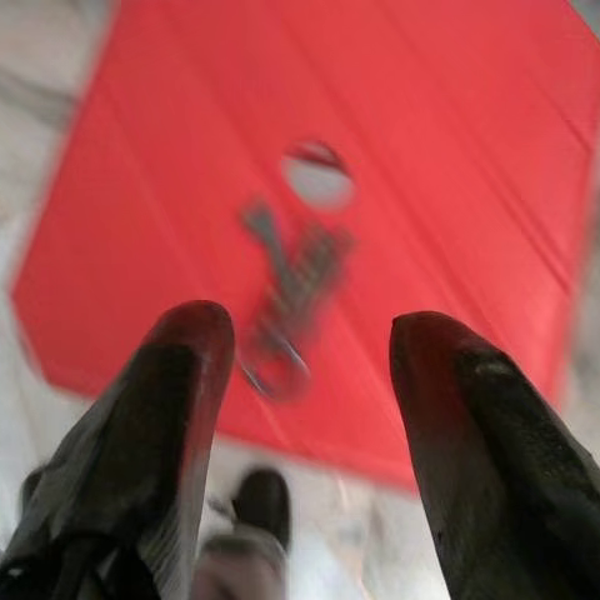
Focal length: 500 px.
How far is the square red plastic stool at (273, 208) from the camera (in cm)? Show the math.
Real span ≈ 24.4 cm
Edge pixels: (59, 171), (577, 261)
Apparent span = √((577 − 59)² + (261 − 171)²) = 526 px
Depth = focal length × real span ÷ apparent span = 500 × 24.4 ÷ 526 = 23.2 cm
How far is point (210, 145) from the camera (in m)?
0.240
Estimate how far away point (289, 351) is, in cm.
21.7
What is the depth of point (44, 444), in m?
0.639
